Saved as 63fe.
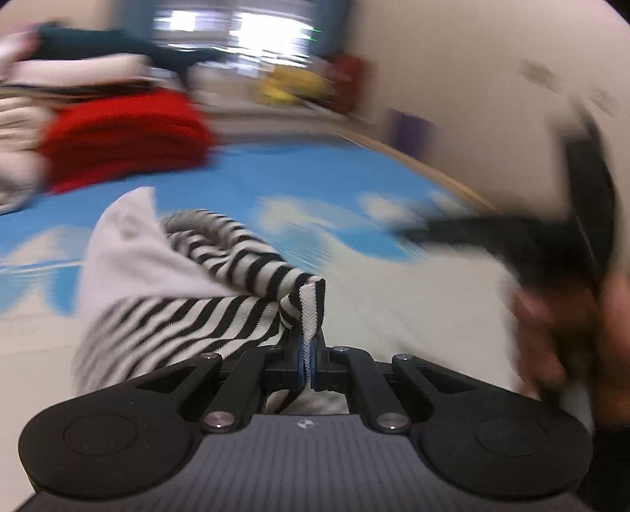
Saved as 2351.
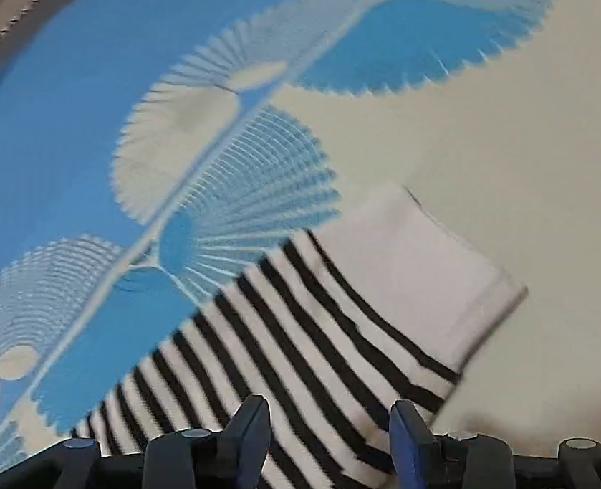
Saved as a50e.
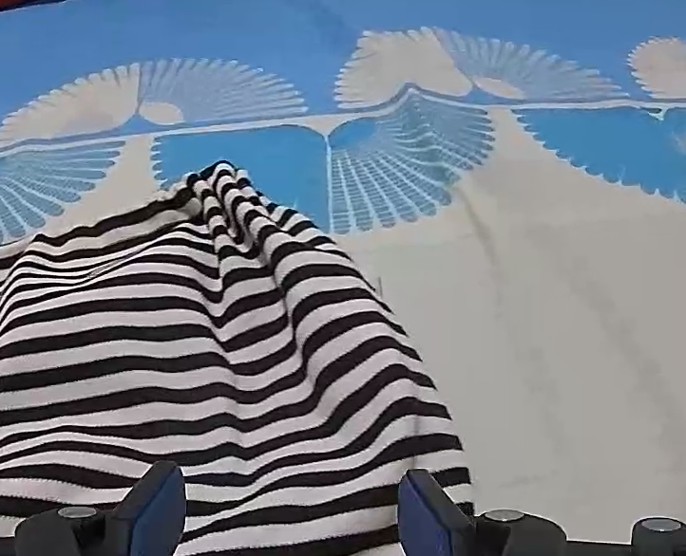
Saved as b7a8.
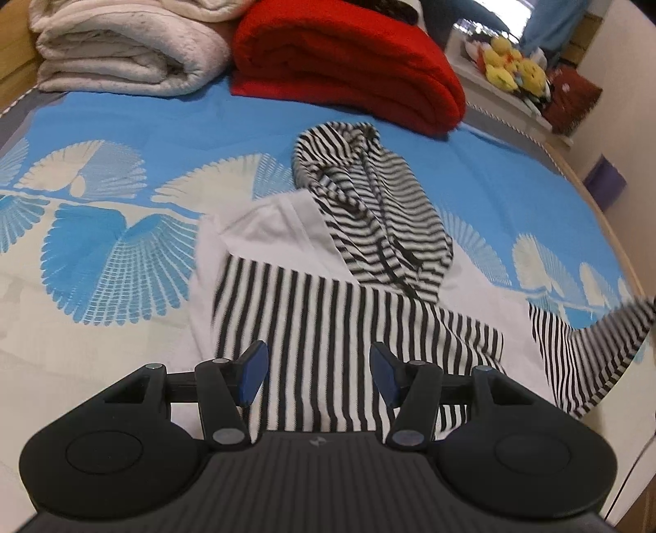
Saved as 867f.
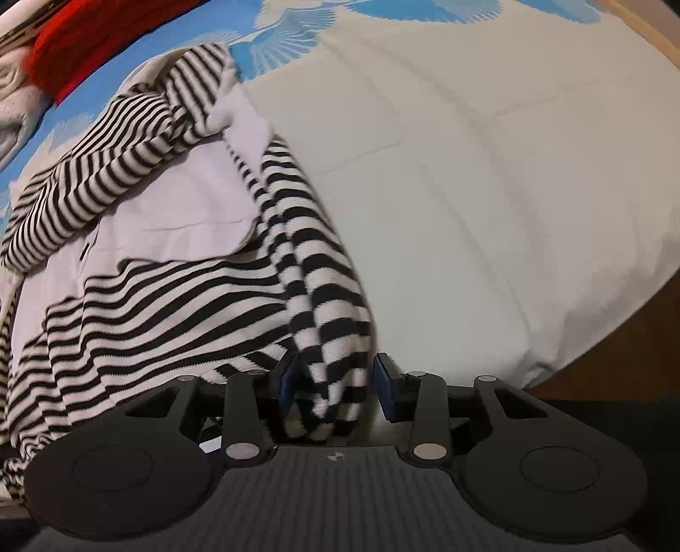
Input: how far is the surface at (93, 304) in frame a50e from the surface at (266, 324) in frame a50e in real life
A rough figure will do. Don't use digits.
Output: Eighty-seven millimetres
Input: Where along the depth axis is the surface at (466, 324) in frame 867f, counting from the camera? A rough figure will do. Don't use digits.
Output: One hundred eighty-six millimetres
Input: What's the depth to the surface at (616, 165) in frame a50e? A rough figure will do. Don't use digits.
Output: Five hundred eight millimetres
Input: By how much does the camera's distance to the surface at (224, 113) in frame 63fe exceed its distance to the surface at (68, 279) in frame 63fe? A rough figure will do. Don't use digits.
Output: Eight hundred twenty-one millimetres
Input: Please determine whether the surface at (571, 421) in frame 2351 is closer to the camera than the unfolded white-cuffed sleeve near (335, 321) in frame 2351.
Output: Yes
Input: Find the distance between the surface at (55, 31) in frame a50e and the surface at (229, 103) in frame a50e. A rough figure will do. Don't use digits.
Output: Three hundred twenty-nine millimetres
